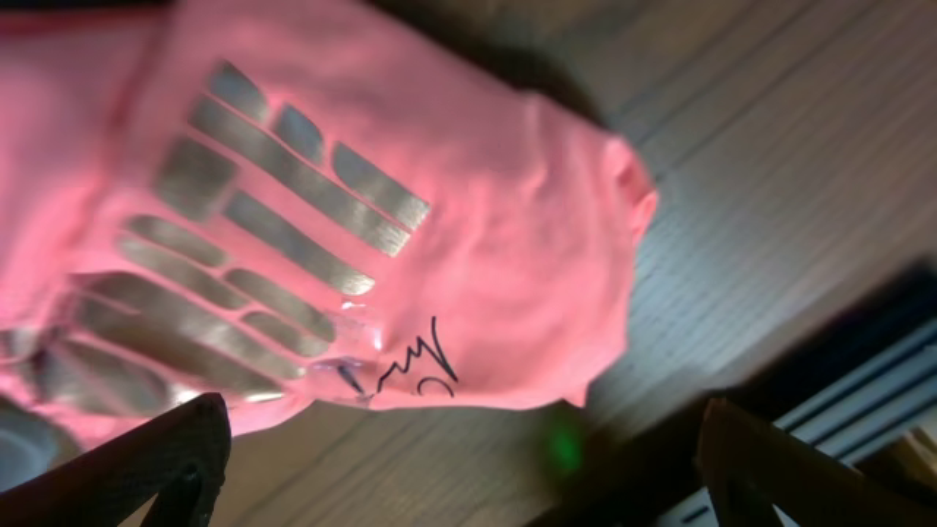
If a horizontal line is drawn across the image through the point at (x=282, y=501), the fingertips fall above it.
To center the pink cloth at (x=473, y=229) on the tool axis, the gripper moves 0.002 m to the right and 0.024 m up.
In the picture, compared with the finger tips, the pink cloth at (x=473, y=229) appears higher.
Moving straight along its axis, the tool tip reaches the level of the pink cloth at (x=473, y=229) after 0.053 m.
